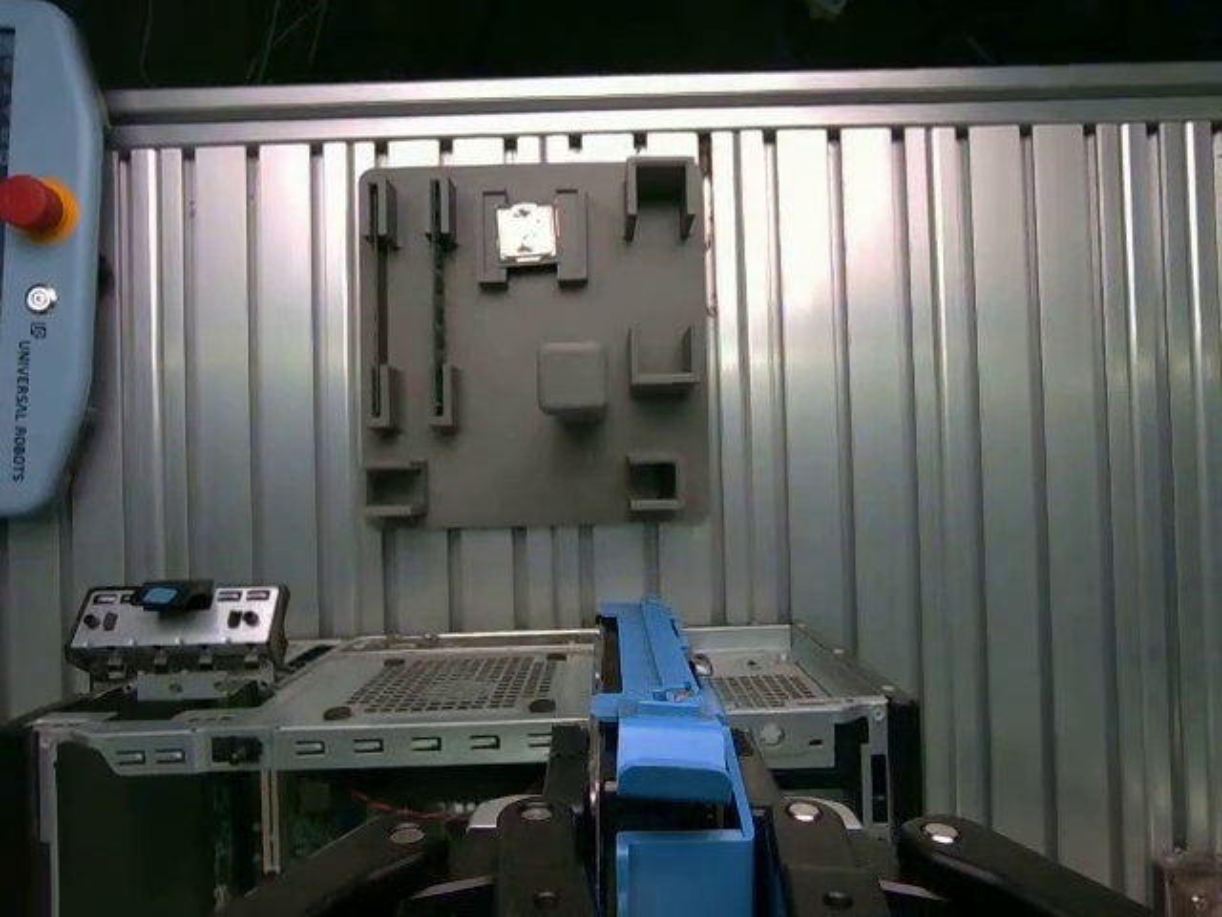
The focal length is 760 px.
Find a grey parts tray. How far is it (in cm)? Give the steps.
Position in the image: (537, 316)
Edges: (528, 164), (539, 523)
Size in pixels = √((539 - 528)² + (523 - 164)²) = 359 px
Real size ≈ 21.6 cm
Distance = focal length · real size / size in pixels = 760 · 21.6 / 359 = 45.7 cm
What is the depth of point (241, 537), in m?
0.459
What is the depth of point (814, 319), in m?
0.462
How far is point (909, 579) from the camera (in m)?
0.459
